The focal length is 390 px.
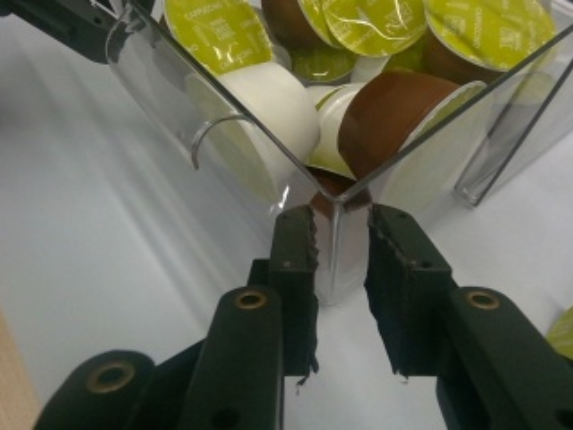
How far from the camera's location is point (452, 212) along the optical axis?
0.200m

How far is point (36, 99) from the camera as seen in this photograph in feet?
0.860

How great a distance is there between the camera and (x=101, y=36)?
16.2 cm

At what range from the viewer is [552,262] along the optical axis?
184 millimetres

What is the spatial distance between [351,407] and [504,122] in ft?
0.403

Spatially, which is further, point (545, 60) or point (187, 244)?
point (187, 244)

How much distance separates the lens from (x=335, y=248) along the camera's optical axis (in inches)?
3.97

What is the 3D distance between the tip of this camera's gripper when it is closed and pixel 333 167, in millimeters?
36

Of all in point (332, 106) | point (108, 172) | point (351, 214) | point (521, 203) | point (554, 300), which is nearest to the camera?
point (351, 214)

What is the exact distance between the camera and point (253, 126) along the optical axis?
0.097 meters

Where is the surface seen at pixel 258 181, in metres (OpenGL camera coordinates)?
(-0.009, 0.010, -0.123)

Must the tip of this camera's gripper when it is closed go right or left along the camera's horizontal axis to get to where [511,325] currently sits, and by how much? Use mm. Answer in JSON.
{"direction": "right", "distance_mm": 22}

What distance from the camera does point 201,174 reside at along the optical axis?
0.730 feet

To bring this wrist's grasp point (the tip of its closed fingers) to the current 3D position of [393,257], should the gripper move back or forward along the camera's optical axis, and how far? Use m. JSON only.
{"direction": "back", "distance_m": 0.034}

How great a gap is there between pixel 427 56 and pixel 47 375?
215mm

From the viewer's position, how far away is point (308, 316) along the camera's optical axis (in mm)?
74

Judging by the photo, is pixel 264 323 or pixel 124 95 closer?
pixel 264 323

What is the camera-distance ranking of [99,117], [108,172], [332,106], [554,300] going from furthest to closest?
[99,117] > [108,172] > [554,300] > [332,106]

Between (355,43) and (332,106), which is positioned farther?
(355,43)

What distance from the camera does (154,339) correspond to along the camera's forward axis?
178 mm

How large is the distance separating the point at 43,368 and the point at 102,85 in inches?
7.05

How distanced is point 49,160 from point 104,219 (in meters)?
0.060

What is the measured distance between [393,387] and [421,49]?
0.148 metres

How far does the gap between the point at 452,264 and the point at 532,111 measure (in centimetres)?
8.0

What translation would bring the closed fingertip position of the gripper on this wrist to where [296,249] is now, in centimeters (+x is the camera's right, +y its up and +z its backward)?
(-1.3, -0.1, 3.1)

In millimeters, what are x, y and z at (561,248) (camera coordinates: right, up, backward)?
(138, -17, -187)

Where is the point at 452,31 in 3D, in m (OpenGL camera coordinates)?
(0.063, 0.069, -0.143)
